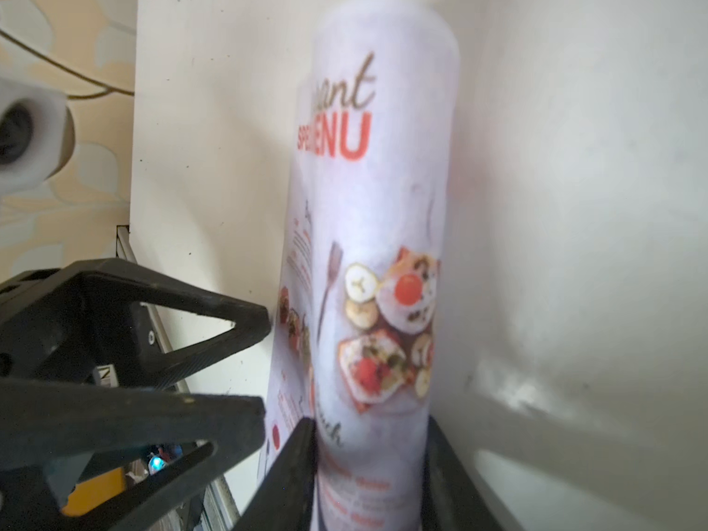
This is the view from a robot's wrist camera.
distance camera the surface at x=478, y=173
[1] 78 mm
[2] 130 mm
[1]
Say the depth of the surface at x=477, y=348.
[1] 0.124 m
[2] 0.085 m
[2]
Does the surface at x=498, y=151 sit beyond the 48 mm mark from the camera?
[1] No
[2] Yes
[2]
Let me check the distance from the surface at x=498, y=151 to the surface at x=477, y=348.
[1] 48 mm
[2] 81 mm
[1]
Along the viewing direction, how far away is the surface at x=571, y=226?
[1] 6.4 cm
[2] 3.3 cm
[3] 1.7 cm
[1]
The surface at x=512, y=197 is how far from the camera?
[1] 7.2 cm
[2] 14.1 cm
[1]
